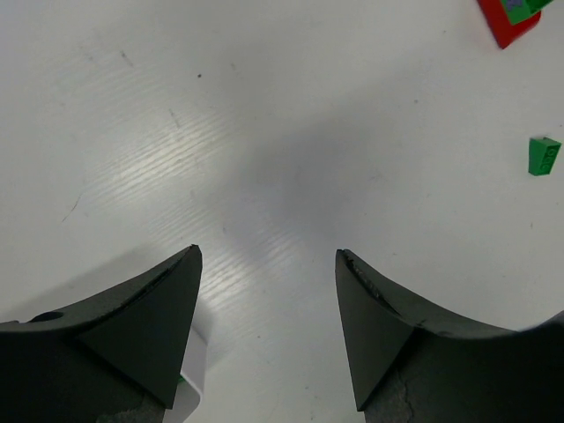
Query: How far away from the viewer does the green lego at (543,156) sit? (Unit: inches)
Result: 12.6 in
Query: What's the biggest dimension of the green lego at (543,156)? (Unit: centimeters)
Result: 3.6 cm
